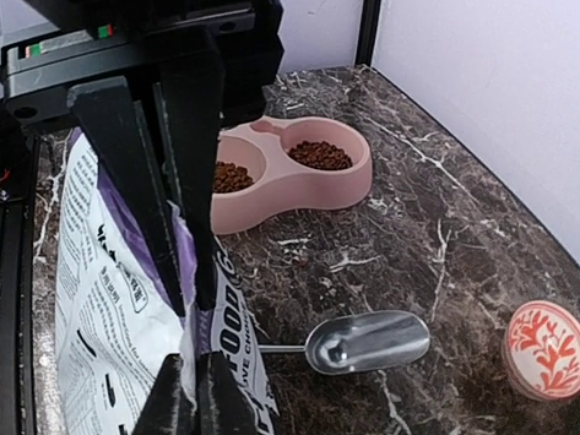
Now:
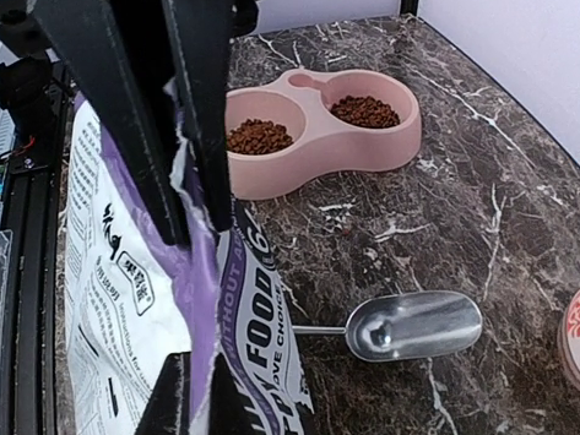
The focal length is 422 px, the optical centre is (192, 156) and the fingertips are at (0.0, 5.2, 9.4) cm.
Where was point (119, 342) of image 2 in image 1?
[120, 337]
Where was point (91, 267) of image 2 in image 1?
[94, 277]
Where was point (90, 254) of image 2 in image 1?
[91, 266]
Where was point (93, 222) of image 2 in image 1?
[92, 240]
